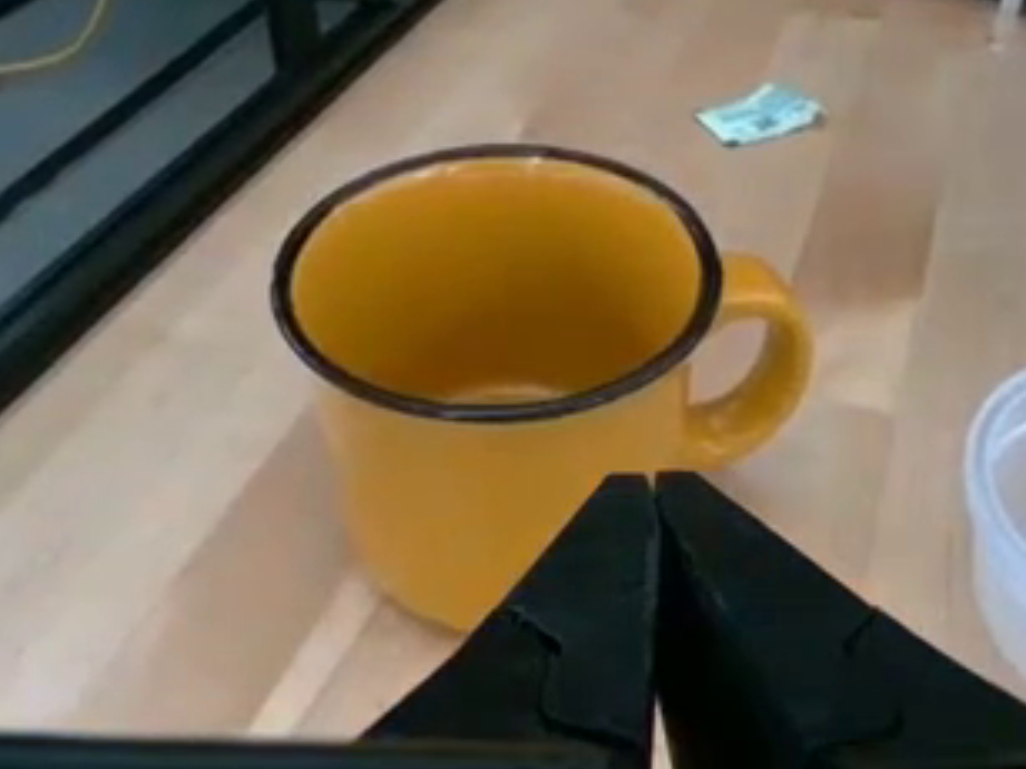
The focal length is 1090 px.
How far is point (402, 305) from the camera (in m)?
0.312
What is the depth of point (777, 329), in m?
0.305
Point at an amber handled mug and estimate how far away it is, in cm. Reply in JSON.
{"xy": [502, 285], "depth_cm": 32.4}
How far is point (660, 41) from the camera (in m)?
0.580
